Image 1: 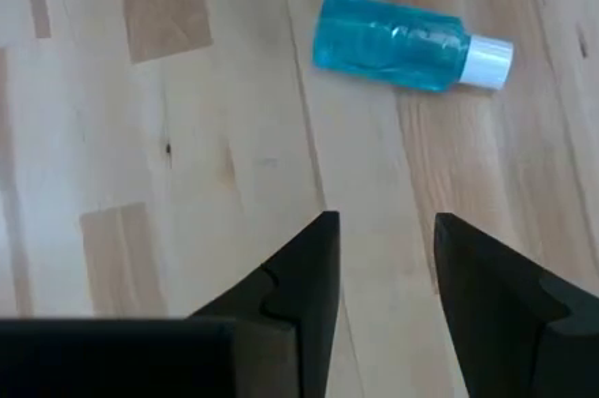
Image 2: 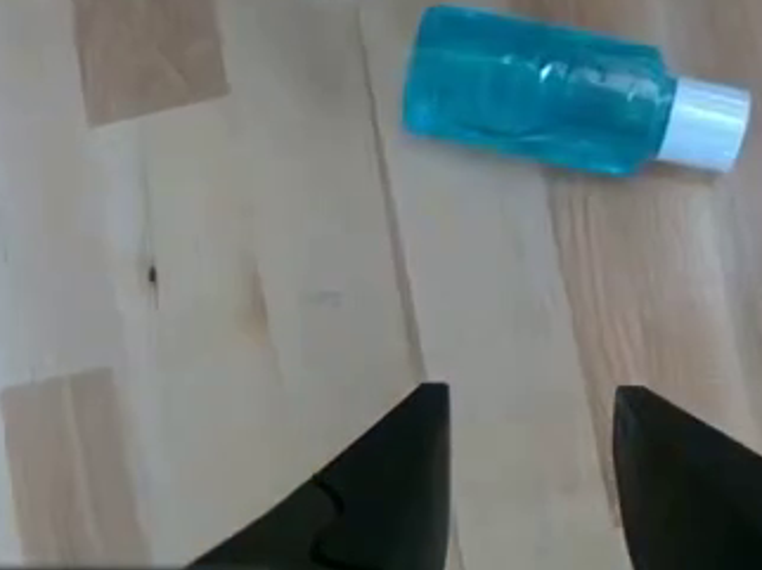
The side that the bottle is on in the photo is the right.
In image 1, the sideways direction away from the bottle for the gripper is left.
